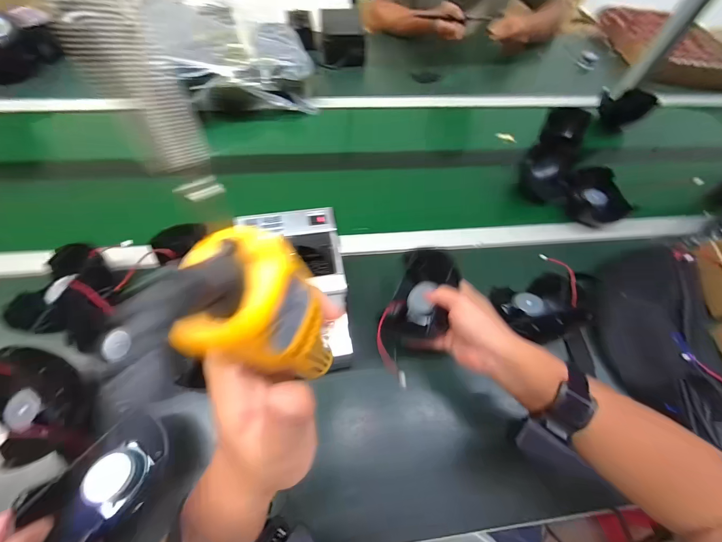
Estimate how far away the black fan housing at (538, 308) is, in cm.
46.7
